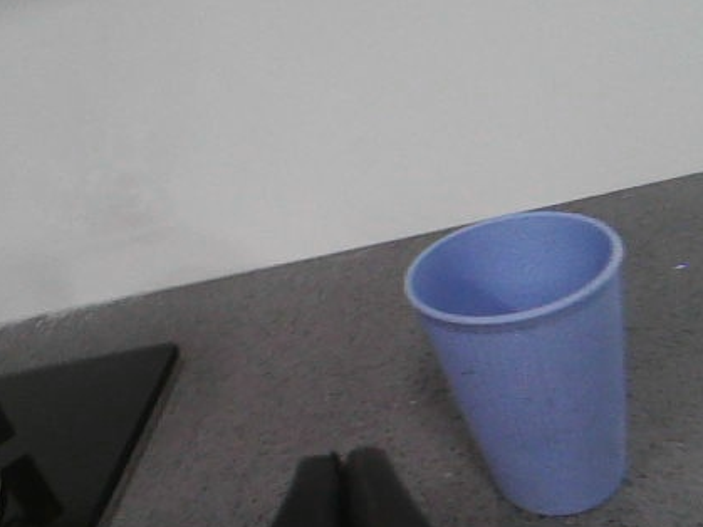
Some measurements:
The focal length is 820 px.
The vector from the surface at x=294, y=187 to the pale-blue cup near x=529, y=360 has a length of 33.0 centimeters.
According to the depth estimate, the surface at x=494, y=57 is 52.7 centimeters from the camera.
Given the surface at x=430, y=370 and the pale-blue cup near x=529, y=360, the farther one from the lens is the surface at x=430, y=370.
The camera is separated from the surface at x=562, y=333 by 28.0 centimeters.
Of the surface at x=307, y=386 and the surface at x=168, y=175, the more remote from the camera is the surface at x=168, y=175.
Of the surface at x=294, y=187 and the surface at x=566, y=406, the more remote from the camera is the surface at x=294, y=187.
